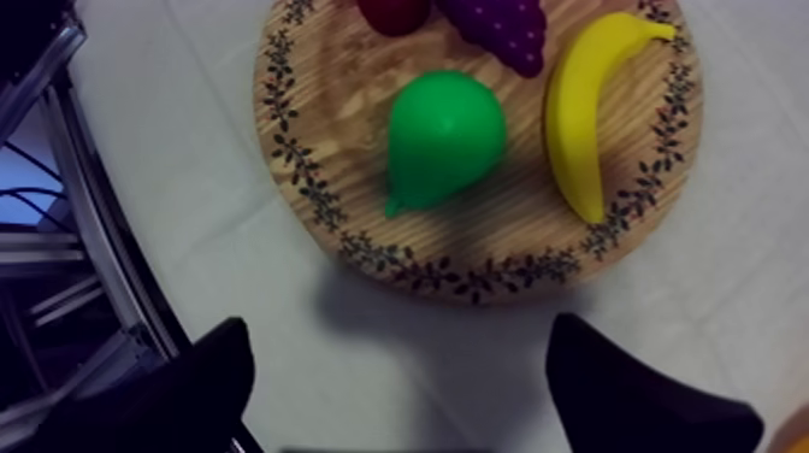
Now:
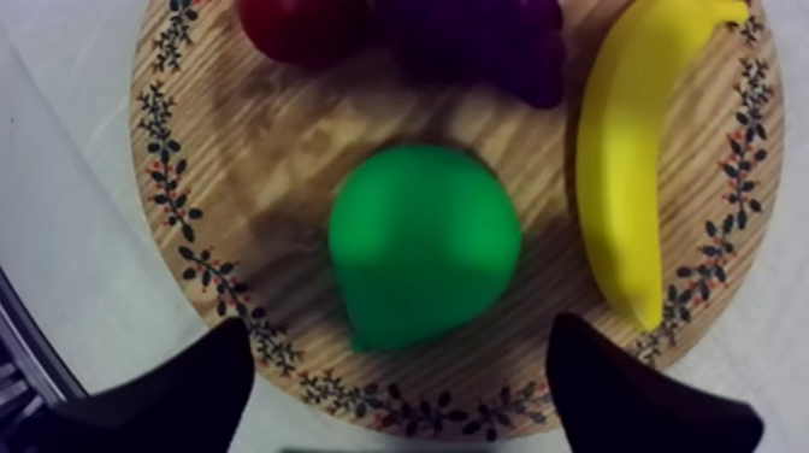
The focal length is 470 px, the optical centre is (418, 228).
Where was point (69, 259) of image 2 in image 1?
[171, 145]
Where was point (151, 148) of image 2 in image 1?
[270, 69]
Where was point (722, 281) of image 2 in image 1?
[653, 205]
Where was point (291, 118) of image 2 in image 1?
[372, 66]
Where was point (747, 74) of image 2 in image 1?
[673, 72]
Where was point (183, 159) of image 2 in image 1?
[292, 79]
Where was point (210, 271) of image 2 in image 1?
[293, 152]
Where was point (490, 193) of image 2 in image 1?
[491, 97]
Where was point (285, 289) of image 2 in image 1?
[346, 171]
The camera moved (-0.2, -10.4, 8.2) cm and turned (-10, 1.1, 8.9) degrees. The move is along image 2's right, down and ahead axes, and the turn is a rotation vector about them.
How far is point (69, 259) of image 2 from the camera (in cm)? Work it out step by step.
Same point in image 1: (171, 145)
Lens distortion: too large to triangulate
Depth ≈ 21.5 cm
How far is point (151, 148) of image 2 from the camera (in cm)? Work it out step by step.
Same point in image 1: (270, 69)
Lens distortion: too large to triangulate
Depth ≈ 19.0 cm
